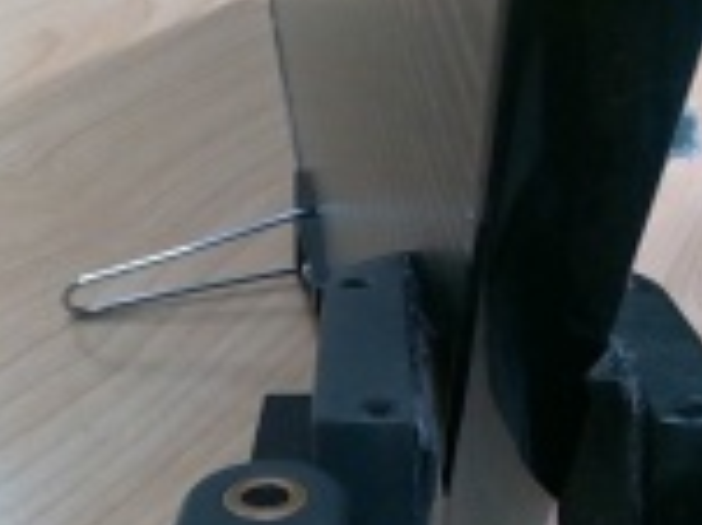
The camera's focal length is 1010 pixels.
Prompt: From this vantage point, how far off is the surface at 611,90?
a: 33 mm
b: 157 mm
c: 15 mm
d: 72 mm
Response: d: 72 mm

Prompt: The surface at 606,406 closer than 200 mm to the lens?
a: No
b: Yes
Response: b: Yes

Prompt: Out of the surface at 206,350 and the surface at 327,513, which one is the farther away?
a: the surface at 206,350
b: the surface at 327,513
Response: a: the surface at 206,350

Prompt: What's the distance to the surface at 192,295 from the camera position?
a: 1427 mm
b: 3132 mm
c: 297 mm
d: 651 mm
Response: c: 297 mm

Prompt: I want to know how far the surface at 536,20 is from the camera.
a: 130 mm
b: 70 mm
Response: b: 70 mm

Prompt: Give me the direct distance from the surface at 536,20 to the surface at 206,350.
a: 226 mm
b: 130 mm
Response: a: 226 mm

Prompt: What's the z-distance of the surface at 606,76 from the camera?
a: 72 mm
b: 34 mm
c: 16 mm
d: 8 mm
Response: a: 72 mm

